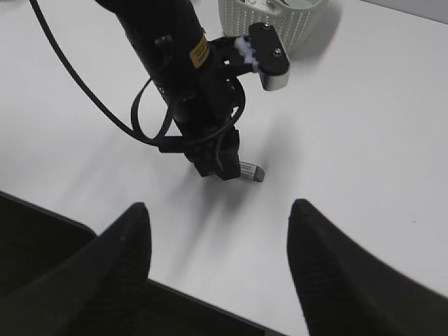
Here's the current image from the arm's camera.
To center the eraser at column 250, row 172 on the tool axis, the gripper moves 3.6 centimeters right and 10.3 centimeters down.
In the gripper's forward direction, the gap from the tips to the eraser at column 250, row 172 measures 24.0 centimeters.
